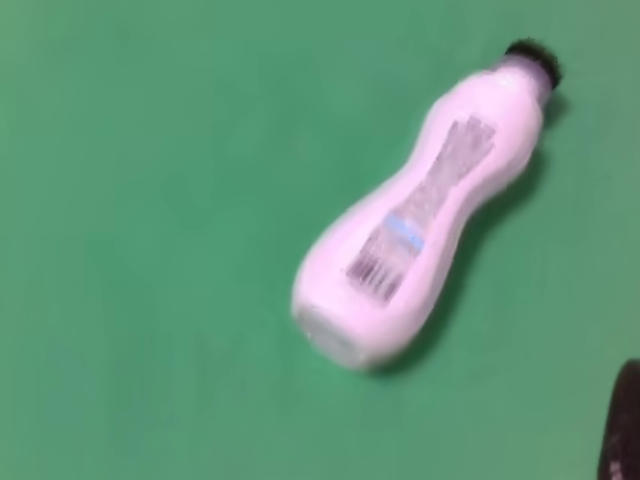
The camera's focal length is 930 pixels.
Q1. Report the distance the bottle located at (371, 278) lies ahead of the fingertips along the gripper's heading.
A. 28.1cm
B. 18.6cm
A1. B. 18.6cm

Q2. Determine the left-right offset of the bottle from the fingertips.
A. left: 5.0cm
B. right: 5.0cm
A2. B. right: 5.0cm

